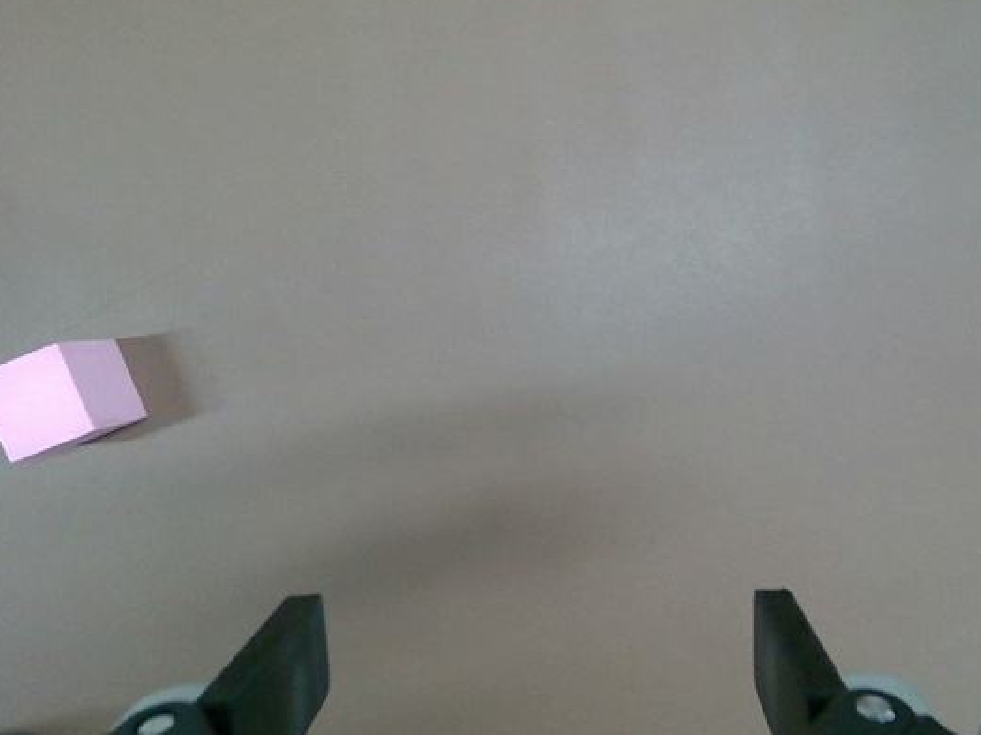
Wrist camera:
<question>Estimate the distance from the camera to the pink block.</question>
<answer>466 millimeters</answer>
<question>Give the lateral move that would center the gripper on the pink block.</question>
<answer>left: 328 millimeters</answer>
